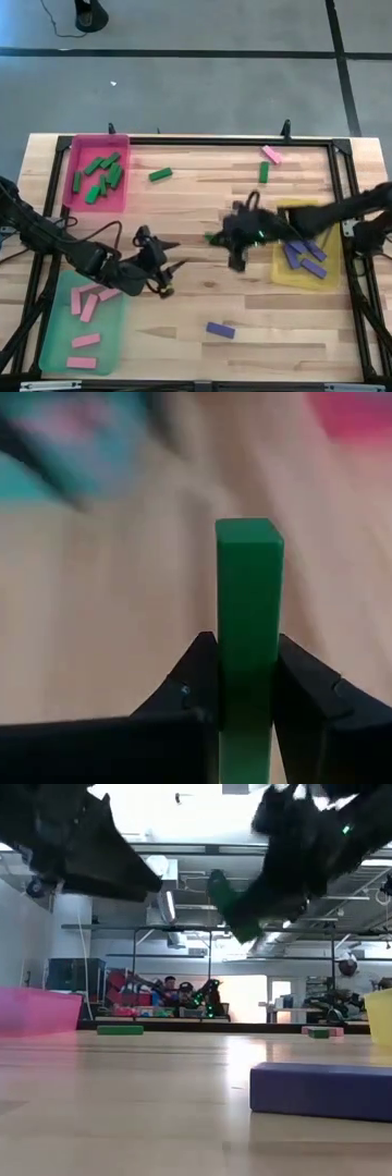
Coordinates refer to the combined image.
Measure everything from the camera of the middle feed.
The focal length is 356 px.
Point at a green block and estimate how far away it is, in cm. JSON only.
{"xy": [247, 578], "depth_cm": 7.6}
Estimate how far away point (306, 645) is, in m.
0.24
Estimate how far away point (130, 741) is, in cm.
3.6
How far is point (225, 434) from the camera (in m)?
0.38
